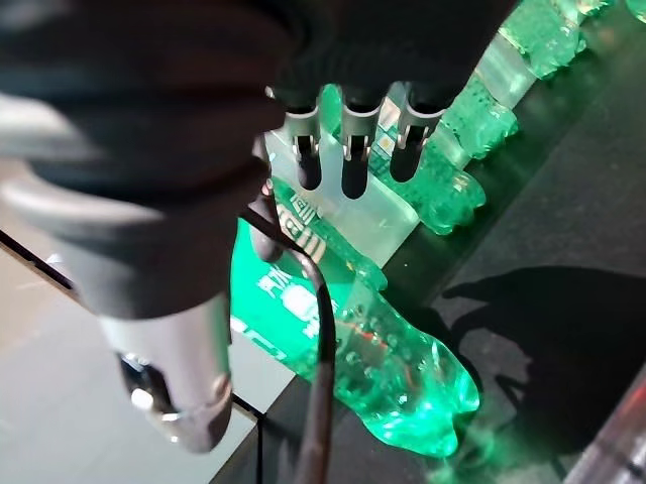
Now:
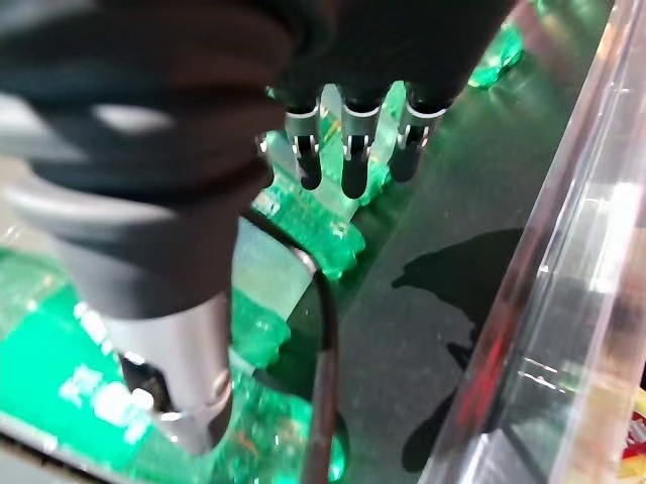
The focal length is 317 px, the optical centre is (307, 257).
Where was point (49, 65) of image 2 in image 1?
on the gripper
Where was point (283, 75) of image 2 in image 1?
on the gripper
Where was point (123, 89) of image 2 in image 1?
on the gripper
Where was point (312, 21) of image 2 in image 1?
on the gripper
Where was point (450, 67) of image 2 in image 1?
on the gripper
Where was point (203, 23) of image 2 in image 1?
on the gripper
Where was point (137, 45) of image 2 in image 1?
on the gripper
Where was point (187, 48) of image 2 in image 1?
on the gripper
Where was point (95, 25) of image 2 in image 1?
on the gripper
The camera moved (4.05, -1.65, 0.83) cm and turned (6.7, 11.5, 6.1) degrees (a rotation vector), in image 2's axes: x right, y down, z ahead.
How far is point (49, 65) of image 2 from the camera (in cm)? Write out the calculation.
In image 1: it moves with the camera, so can't triangulate
Estimated depth ≈ 3.8 cm
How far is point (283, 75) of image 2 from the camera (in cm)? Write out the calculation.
In image 1: it moves with the camera, so can't triangulate
Estimated depth ≈ 7.4 cm
